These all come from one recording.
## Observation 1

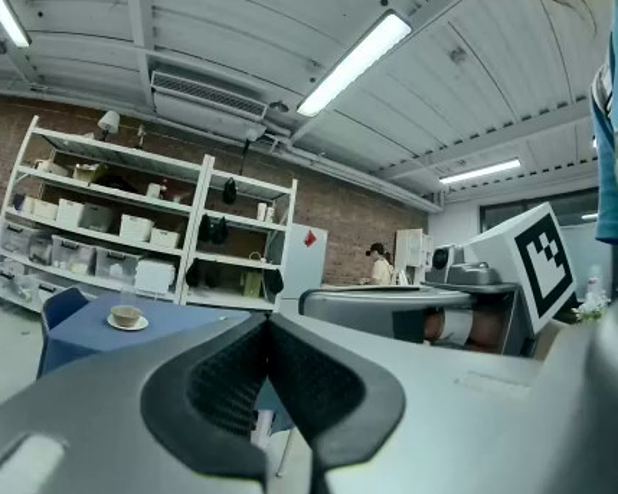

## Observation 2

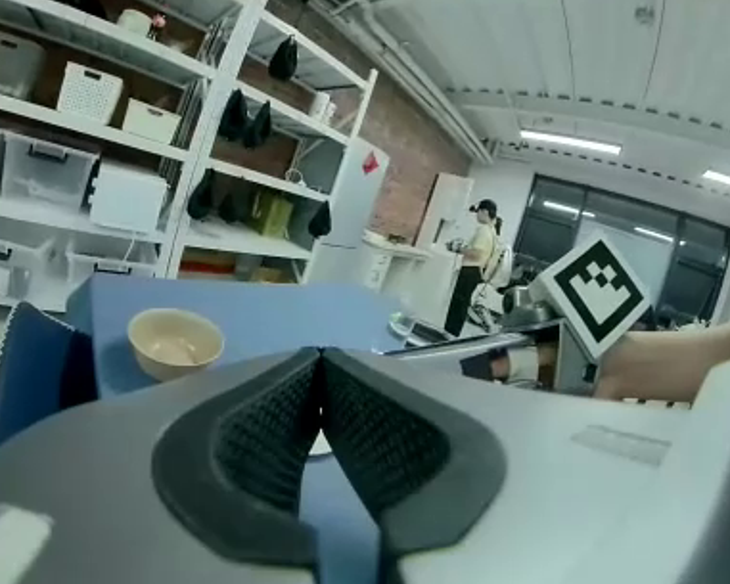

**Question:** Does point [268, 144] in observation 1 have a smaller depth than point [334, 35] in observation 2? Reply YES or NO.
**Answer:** NO.

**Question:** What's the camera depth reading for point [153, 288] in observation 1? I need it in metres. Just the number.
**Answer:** 1.57

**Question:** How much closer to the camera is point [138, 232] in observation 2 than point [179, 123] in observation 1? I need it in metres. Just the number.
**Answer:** 1.01

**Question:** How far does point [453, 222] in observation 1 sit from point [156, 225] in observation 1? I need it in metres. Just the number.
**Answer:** 5.37

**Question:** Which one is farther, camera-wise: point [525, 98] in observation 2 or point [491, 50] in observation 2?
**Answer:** point [525, 98] in observation 2

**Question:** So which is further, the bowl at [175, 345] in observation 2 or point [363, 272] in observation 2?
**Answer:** point [363, 272] in observation 2

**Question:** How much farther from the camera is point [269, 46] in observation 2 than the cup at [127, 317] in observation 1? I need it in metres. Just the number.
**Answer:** 0.70

